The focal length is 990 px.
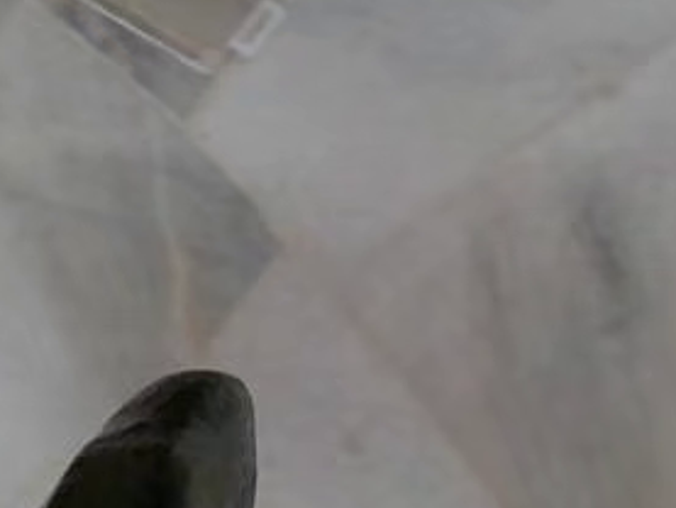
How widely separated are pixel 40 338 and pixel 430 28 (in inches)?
14.89

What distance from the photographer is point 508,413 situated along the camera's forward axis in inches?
26.21

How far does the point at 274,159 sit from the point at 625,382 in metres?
0.302

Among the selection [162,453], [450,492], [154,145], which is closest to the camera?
[162,453]

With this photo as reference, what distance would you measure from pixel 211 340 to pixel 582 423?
0.882 ft

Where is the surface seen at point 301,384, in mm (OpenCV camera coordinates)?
(-26, 94, 697)

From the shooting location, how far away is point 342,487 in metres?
0.671

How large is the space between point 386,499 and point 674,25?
397mm

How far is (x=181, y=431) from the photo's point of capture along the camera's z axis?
77mm

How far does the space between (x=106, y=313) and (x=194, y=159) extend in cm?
13.5

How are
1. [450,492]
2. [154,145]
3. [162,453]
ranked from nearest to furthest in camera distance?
1. [162,453]
2. [450,492]
3. [154,145]

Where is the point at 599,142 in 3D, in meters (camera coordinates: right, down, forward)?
(0.186, -0.078, 0.710)

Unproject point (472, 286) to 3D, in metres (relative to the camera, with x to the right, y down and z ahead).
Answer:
(0.094, 0.024, 0.696)

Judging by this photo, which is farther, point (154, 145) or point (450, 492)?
point (154, 145)

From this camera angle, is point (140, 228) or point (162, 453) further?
point (140, 228)

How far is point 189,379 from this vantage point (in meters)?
0.092

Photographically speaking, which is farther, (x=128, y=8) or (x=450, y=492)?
(x=128, y=8)

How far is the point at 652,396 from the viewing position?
25.73 inches

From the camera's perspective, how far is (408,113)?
2.438 feet

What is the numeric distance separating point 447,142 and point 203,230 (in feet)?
0.632

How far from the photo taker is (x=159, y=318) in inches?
28.81

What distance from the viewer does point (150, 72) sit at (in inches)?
31.40

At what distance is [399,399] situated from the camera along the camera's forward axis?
0.682 m
